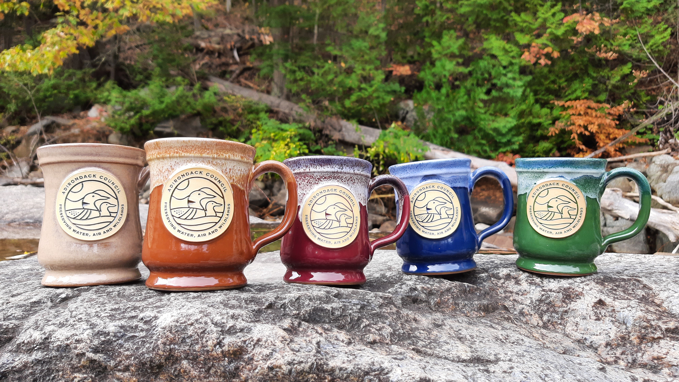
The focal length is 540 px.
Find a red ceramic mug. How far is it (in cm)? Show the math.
Pixel: (335, 221)
Opposite edges: (316, 283), (354, 158)
Span in pixels = sqrt((354 - 316)^2 + (283 - 158)^2) = 131 px
True span: about 11.4 cm
Distance from the camera = focal length * true span / span in pixels = 540 * 11.4 / 131 = 47.0 cm
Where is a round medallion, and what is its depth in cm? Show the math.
Pixel: (197, 204)
Opposite edges: (194, 241), (200, 166)
Span in pixels = sqrt((200 - 194)^2 + (241 - 166)^2) = 75 px
True span: about 6.0 cm
Distance from the camera = focal length * true span / span in pixels = 540 * 6.0 / 75 = 43.2 cm
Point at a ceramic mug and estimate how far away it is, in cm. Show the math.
Pixel: (204, 213)
Opposite edges: (187, 289), (221, 139)
Span in pixels = sqrt((221 - 187)^2 + (289 - 139)^2) = 154 px
True span: about 12.2 cm
Distance from the camera = focal length * true span / span in pixels = 540 * 12.2 / 154 = 42.8 cm
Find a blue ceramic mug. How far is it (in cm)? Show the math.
Pixel: (445, 215)
Opposite edges: (430, 274), (458, 158)
Span in pixels = sqrt((458 - 430)^2 + (274 - 158)^2) = 119 px
True span: about 11.5 cm
Distance from the camera = focal length * true span / span in pixels = 540 * 11.5 / 119 = 52.2 cm
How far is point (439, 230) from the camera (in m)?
0.514
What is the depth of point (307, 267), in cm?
47.4
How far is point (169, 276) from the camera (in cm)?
43.2
